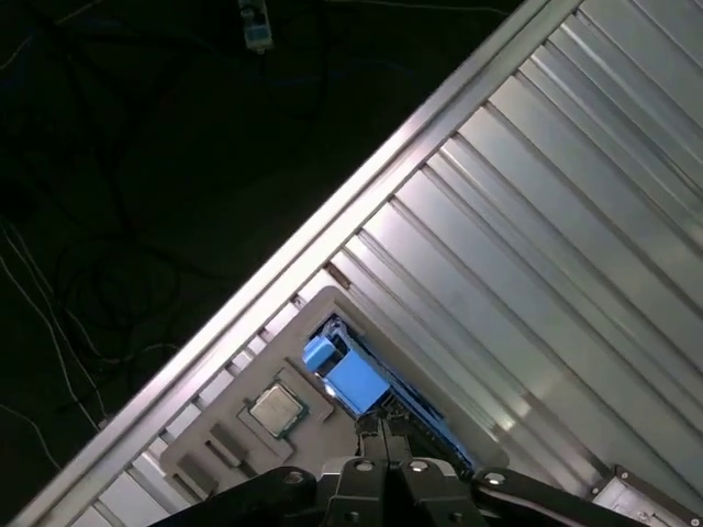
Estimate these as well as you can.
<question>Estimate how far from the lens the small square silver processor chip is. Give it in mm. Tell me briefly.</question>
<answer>It's roughly 348 millimetres from the lens.</answer>
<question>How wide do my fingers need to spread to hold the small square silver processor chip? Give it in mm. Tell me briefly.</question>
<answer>34 millimetres</answer>
